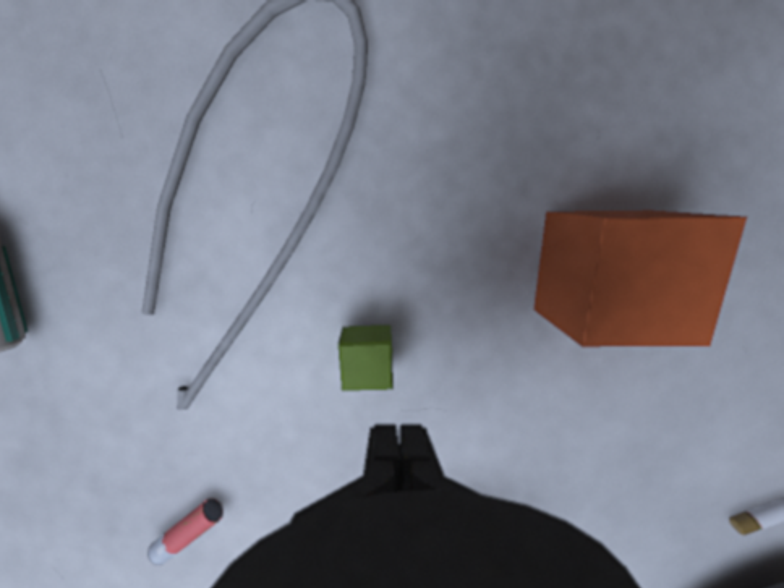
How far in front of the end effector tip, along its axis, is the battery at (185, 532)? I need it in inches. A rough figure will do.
Approximately 2 in.
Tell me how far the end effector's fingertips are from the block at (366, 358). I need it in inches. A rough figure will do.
Approximately 2 in.
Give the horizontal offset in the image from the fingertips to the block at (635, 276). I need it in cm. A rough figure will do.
Right: 8 cm.
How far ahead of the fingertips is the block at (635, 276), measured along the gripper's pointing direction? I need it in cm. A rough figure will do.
Approximately 2 cm.
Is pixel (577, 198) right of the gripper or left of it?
Right.
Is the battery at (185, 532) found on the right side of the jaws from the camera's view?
No.
